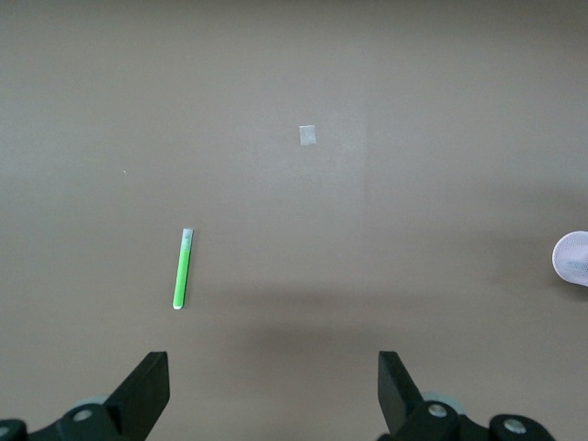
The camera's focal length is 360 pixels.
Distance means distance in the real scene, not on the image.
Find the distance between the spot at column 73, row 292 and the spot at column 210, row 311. 0.239 meters
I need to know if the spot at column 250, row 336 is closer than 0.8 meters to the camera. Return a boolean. true
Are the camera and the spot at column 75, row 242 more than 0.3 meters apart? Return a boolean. true
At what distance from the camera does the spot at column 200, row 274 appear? 0.580 meters
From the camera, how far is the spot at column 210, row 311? 0.582 meters
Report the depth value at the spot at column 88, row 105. 0.578 meters
